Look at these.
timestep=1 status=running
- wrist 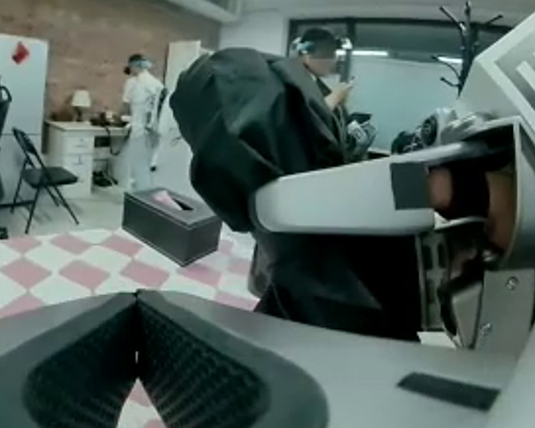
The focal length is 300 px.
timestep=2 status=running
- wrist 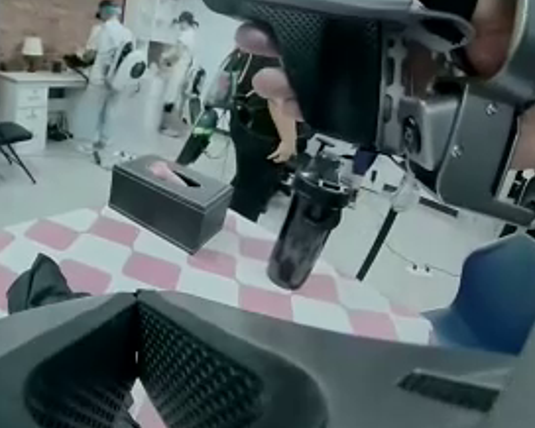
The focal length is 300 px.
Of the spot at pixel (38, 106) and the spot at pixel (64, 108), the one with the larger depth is the spot at pixel (64, 108).
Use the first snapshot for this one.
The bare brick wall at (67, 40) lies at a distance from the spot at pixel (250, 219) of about 3.51 m.
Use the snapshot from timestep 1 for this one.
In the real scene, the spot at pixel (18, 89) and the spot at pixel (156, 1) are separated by 2.54 m, point to point.
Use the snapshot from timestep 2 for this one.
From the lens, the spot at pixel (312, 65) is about 0.15 m away.
